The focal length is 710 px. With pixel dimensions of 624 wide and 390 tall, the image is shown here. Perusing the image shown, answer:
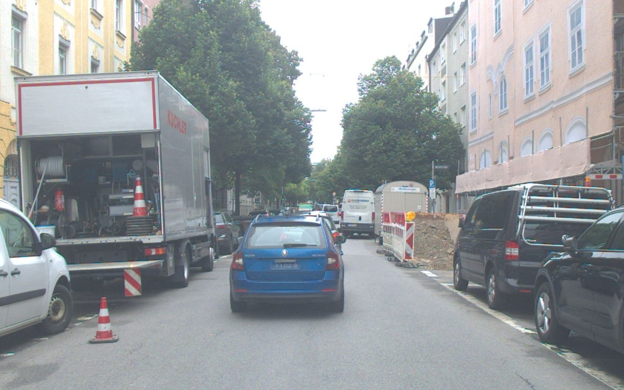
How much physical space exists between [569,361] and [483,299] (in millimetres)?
5376

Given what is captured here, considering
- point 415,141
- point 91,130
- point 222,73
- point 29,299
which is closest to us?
point 29,299

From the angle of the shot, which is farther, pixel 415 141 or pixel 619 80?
pixel 415 141

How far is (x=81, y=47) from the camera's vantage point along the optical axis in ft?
94.0

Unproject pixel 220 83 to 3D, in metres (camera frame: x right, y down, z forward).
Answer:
(-3.80, -4.41, 29.56)

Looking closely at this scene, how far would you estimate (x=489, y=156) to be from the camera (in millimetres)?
34580

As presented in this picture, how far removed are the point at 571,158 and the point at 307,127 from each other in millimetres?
23834

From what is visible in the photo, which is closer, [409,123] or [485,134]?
[485,134]

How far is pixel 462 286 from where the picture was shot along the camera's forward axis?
14518mm

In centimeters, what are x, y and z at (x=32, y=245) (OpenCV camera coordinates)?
(-337, 58, 854)

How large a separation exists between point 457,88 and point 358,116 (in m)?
8.58

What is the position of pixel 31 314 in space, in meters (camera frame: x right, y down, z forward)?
(-3.29, 1.33, 8.30)

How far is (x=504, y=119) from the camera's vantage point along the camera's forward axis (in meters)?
31.7

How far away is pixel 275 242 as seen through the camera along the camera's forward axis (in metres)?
12.0

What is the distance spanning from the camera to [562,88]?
2411cm

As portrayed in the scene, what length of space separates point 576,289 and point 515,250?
331 cm

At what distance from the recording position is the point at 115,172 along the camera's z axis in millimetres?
14710

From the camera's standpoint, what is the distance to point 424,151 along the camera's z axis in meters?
45.9

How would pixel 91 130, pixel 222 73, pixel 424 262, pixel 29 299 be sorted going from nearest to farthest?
pixel 29 299
pixel 91 130
pixel 424 262
pixel 222 73

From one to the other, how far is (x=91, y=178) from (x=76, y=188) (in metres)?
0.68

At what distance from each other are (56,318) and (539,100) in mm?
21766

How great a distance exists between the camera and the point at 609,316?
673 centimetres

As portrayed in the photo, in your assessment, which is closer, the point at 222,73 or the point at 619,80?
the point at 619,80
